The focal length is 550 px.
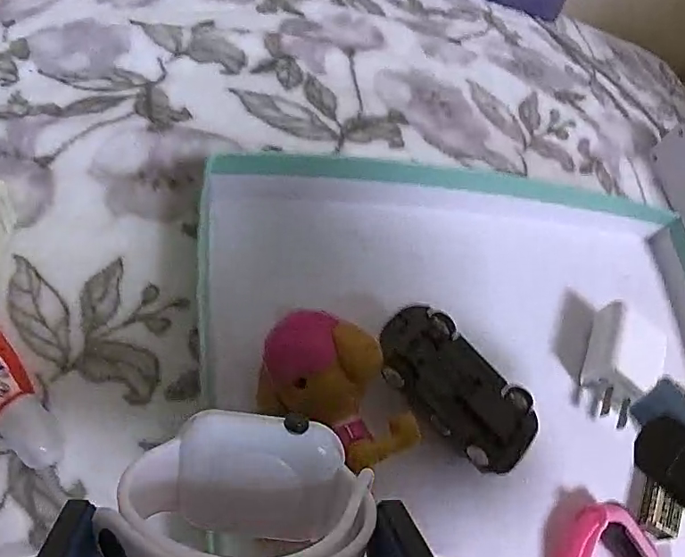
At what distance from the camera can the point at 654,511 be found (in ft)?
0.713

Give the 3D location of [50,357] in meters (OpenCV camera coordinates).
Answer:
(-0.113, 0.029, 0.191)

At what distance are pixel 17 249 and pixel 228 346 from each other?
4.12 inches

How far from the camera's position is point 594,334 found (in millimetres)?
259

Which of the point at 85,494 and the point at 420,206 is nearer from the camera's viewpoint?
the point at 85,494

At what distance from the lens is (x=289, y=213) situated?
249 millimetres

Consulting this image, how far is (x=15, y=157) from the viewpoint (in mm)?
230

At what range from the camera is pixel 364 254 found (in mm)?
250

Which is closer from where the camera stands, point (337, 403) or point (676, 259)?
point (337, 403)

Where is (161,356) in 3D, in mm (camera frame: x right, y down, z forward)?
(-70, 30, 204)

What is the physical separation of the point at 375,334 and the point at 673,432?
5.11 inches

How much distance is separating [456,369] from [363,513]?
10.6 cm

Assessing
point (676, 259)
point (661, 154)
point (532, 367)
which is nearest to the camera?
point (532, 367)

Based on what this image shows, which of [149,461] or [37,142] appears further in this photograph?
[37,142]

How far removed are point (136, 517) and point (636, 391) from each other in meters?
0.229

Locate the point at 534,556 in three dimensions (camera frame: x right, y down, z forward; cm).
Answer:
(8.8, 11.3, 20.4)

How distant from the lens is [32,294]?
201 millimetres

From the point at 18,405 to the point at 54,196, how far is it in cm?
10.6

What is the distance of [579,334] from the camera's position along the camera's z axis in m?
0.267

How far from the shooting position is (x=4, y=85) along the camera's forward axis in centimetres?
25.2

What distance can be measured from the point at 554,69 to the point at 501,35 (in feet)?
0.158

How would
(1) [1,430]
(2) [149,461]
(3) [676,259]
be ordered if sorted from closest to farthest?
(2) [149,461] < (1) [1,430] < (3) [676,259]

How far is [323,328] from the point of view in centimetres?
18.4
